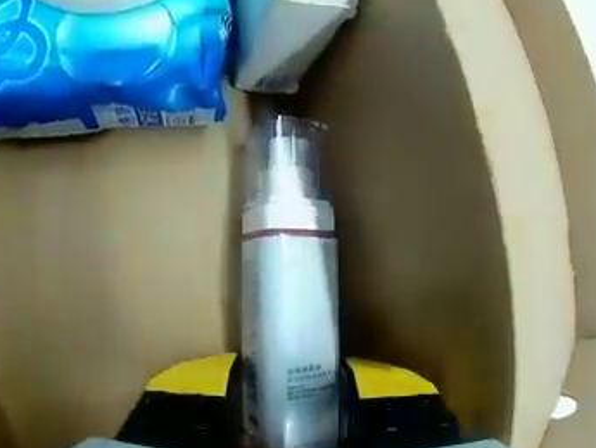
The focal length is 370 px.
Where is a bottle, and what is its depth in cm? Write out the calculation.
Location: (289, 241)
Opposite edges: (242, 290), (336, 290)
Size in the image = 336 - 242 = 94 px
Physical size ≈ 2.8 cm
Depth = focal length * physical size / size in the image = 370 * 2.8 / 94 = 11.0 cm
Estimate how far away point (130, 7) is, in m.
0.084
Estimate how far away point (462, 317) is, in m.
0.075
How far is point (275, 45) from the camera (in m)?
0.113
